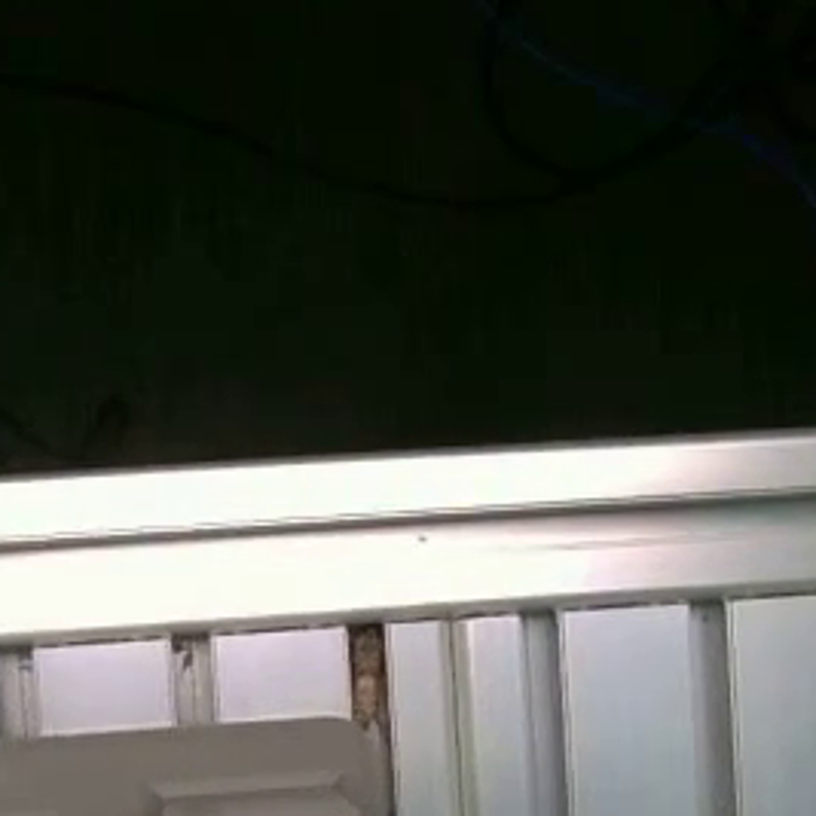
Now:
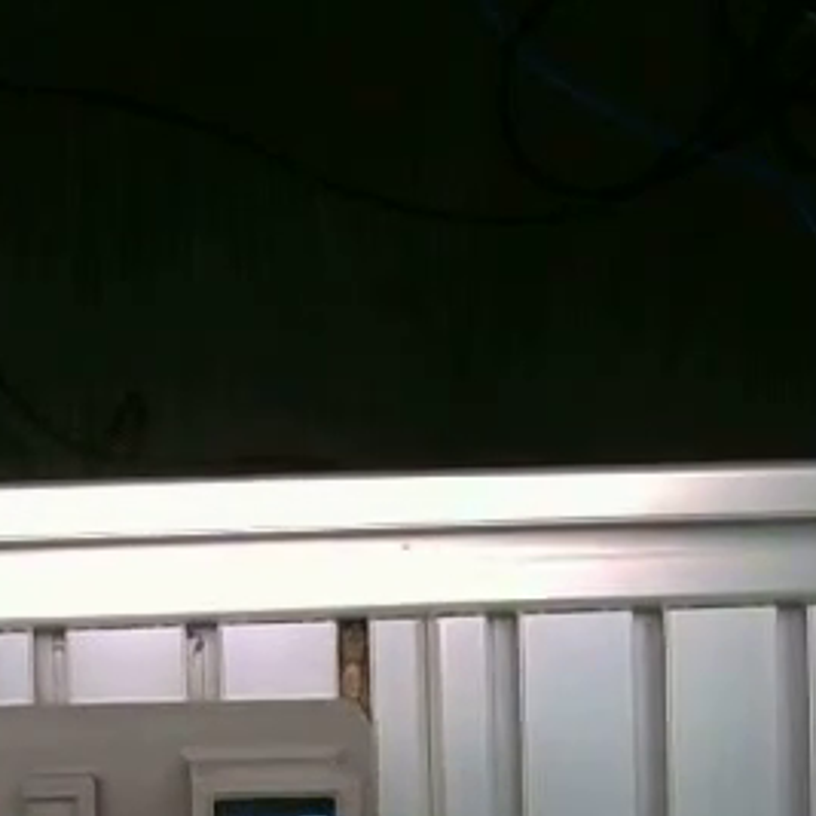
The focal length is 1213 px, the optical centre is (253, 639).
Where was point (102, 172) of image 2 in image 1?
[73, 165]
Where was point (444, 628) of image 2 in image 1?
[472, 630]
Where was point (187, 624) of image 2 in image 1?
[174, 636]
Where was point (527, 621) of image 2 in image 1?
[567, 620]
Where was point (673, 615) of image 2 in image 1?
[736, 607]
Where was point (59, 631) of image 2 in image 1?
[25, 649]
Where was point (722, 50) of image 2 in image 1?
[712, 19]
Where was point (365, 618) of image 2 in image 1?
[380, 622]
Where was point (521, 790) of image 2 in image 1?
[566, 814]
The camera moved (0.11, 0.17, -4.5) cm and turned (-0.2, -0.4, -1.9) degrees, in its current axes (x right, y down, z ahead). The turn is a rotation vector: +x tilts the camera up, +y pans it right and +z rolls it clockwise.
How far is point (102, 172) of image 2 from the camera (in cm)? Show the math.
Match in image 1: (73, 165)
Lens distortion: small
Without the rotation = (73, 165) rotated by (0.2, 0.4, 1.9) degrees = (97, 155)
Parallax in y = 155 - 172 = -17 px
Pixels from centre = 155 - 639 = -484 px
Depth = (focal length · move down - pixels from centre · move ahead) / parallax = (1213 · 0.17 - (-484) · (-4.5)) / (-17) = (206.21 - 2178) / (-17) = -1971.79 / (-17) = 116.0 cm
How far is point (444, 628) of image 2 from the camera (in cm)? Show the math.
Match in image 1: (472, 630)
Lens distortion: small
Without the rotation = (472, 630) rotated by (0.2, 0.4, 1.9) degrees = (481, 633)
Parallax in x = 481 - 444 = 37 px
Pixels from centre = 481 - 253 = 228 px
Depth = (focal length · move right - pixels from centre · move ahead) / parallax = (1213 · 0.11 - 228 · (-4.5)) / 37 = (133.43 - (-1026)) / 37 = 1159.43 / 37 = 31.3 cm
